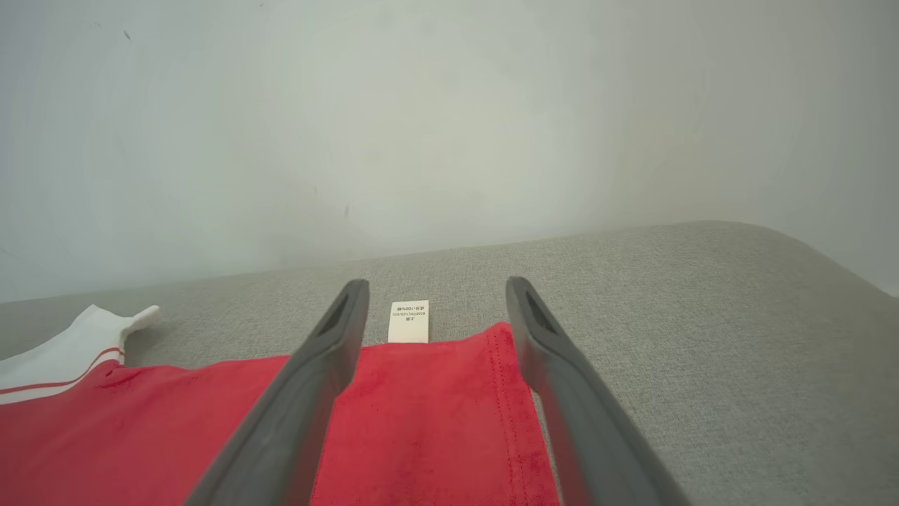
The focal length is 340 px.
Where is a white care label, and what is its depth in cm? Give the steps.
Position in the image: (407, 331)
Edges: (389, 321), (428, 321)
Size in pixels = 428 - 389 = 39 px
Real size ~ 2.7 cm
Distance = focal length * real size / size in pixels = 340 * 2.7 / 39 = 23.5 cm
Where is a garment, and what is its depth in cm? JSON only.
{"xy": [435, 440], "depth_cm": 16.4}
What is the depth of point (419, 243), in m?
0.504
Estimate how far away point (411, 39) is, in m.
0.369
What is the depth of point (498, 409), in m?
0.171
